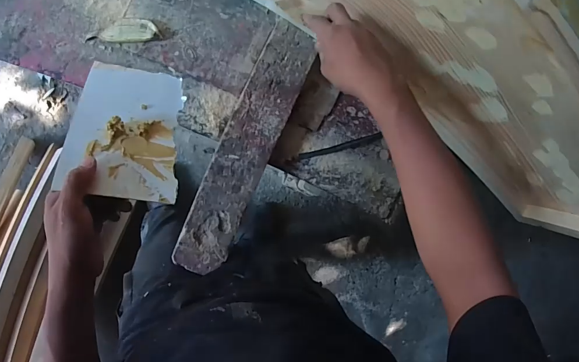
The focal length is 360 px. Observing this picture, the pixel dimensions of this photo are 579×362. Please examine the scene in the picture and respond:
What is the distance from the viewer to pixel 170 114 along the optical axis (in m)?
0.40

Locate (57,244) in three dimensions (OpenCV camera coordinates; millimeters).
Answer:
(-220, 54, 285)

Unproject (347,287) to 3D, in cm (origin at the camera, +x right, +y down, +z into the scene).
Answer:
(26.6, 46.9, 154.2)

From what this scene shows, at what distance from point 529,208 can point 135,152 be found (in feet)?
2.39

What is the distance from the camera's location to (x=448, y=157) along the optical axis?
364 mm

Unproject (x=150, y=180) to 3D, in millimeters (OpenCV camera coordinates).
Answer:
(-144, -3, 355)

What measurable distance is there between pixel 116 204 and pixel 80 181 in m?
0.05

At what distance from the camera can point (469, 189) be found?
13.92 inches

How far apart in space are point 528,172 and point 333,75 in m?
0.41

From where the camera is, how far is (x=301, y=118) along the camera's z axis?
2.054 feet

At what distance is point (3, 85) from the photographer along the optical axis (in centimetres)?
101.2

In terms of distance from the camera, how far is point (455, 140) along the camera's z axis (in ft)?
2.08

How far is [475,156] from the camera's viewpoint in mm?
643

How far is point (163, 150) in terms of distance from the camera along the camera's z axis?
0.38 metres

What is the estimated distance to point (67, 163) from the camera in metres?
0.33

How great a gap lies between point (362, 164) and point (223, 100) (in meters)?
0.28

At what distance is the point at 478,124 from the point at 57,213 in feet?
2.06
